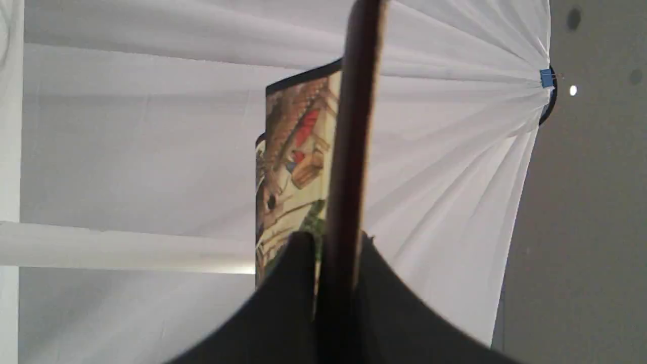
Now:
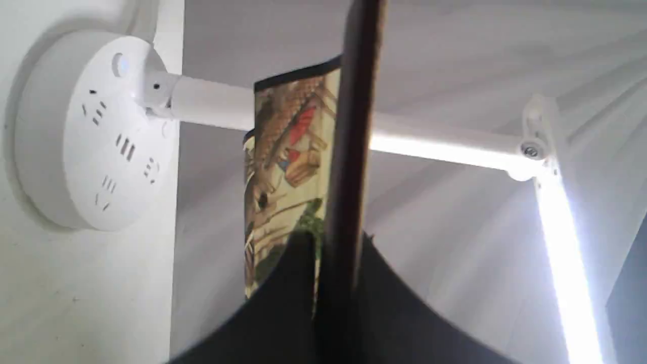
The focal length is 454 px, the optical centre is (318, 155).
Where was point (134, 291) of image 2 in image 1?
out of view
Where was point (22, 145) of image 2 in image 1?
out of view
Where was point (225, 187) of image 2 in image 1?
[100, 300]
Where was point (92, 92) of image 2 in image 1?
out of view
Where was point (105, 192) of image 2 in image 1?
out of view
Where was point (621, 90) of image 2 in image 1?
[463, 166]
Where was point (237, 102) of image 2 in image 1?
[57, 244]
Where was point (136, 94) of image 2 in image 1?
out of view
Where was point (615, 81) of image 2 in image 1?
[456, 159]
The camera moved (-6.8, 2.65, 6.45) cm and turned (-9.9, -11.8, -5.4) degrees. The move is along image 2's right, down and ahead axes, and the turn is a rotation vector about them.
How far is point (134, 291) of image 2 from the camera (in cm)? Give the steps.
In image 1: out of view, so can't triangulate
Depth by eye ≈ 43.1 cm
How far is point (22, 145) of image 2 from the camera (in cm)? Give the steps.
In image 1: out of view, so can't triangulate
Depth by eye ≈ 26.5 cm
